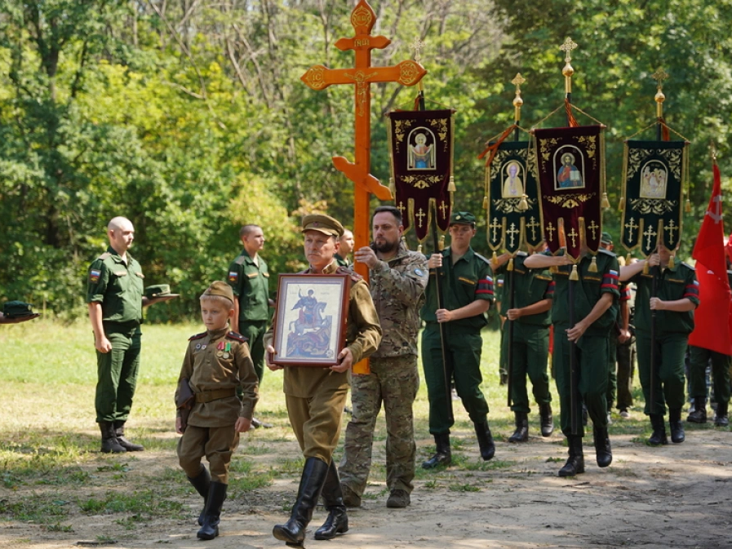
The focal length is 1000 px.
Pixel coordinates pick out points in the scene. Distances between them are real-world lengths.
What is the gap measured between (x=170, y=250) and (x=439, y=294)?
78.9 feet

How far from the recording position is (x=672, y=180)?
9501 millimetres

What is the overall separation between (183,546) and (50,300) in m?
24.8

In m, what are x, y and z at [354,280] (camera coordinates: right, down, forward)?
(-0.07, 0.04, 6.28)

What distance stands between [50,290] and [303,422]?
980 inches

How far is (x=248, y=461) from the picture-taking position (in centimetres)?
905

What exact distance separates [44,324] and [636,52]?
16790 millimetres

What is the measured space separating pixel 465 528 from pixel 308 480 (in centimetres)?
122

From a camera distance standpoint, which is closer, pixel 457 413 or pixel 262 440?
pixel 262 440

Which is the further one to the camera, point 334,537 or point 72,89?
point 72,89

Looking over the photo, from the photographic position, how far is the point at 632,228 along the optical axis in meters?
9.67

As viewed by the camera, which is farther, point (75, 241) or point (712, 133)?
point (75, 241)

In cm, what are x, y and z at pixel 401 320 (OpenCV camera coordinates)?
(24, 32, 700)

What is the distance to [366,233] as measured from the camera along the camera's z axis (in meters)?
6.92

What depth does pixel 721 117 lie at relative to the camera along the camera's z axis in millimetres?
25761

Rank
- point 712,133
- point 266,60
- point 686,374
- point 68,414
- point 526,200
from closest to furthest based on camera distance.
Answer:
point 526,200 < point 68,414 < point 686,374 < point 712,133 < point 266,60

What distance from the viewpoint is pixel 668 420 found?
1148 centimetres

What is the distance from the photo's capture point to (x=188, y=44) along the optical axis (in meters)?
35.2

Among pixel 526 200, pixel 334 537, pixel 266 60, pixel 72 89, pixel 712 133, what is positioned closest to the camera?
pixel 334 537

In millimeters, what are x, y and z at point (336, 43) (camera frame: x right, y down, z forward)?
(-222, -1737, 7529)

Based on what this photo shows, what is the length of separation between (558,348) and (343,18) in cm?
2657

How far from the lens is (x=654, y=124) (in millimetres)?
9700

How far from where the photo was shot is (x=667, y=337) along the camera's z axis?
33.3 feet
